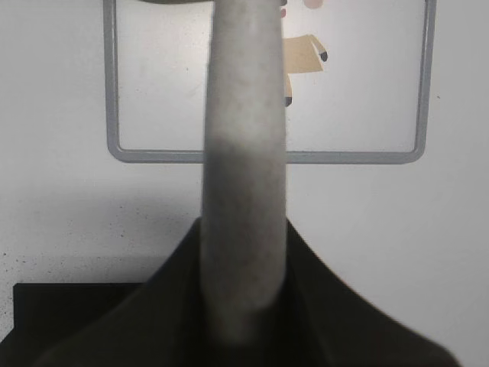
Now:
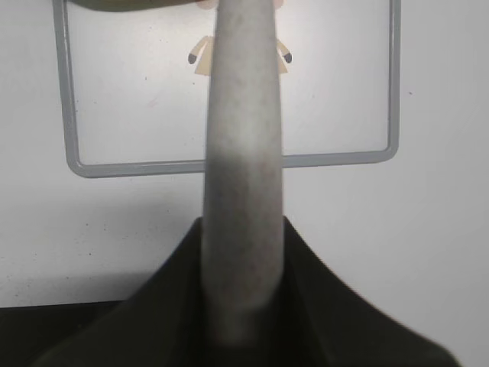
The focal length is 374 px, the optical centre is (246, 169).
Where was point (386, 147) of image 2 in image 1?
[412, 148]
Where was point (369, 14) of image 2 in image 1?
[404, 19]
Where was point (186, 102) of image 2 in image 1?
hidden
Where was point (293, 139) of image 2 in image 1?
[324, 136]
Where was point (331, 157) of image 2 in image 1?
[360, 155]
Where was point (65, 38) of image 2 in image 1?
[113, 26]
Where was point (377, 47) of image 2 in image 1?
[410, 51]
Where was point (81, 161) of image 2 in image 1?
[121, 146]
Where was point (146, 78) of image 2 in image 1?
[187, 69]
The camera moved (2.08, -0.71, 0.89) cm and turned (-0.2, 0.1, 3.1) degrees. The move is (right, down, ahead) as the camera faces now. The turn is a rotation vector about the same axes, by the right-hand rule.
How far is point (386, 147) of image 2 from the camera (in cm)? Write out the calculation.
In image 1: (412, 148)
Lens distortion: small
Corrected for the turn = (412, 148) rotated by (0.2, -0.1, -3.1) degrees = (410, 138)
Disparity in x = 410 − 386 = 24 px
Pixels from centre = 410 − 246 = 164 px
Depth = (focal length × move right − pixels from centre × move ahead) ÷ disparity = (374 × 2.08 − 164 × 0.89) ÷ 24 = (777.92 − 145.96) ÷ 24 = 631.96 ÷ 24 = 26.3 cm
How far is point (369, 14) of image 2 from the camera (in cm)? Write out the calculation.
In image 1: (404, 19)
Lens distortion: small
Corrected for the turn = (404, 19) rotated by (0.2, -0.1, -3.1) degrees = (395, 9)
Disparity in x = 395 − 369 = 26 px
Pixels from centre = 395 − 246 = 149 px
Depth = (focal length × move right − pixels from centre × move ahead) ÷ disparity = (374 × 2.08 − 149 × 0.89) ÷ 26 = (777.92 − 132.61) ÷ 26 = 645.31 ÷ 26 = 24.8 cm
